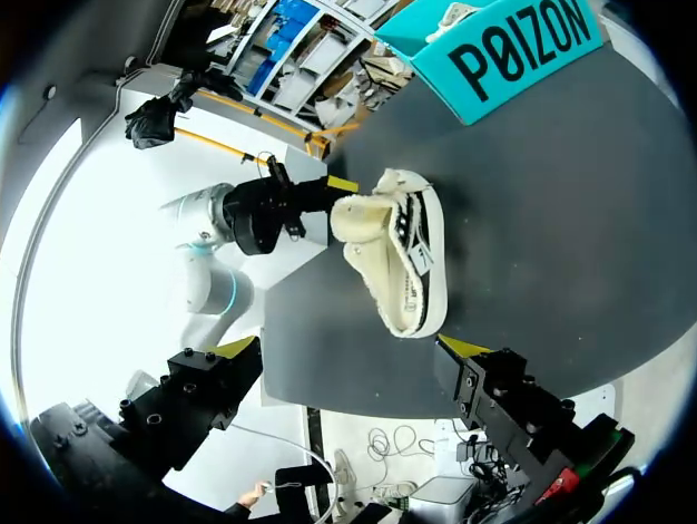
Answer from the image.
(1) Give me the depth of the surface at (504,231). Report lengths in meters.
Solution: 0.242
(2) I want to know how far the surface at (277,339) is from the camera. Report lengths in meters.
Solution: 0.653
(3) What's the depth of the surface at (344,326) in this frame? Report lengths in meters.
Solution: 0.436
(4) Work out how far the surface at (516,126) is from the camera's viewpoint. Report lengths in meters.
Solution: 0.237
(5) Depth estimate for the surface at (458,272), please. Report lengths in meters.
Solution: 0.285
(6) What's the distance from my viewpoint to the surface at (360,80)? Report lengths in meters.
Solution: 1.588
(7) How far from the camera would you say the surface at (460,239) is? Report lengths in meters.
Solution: 0.293
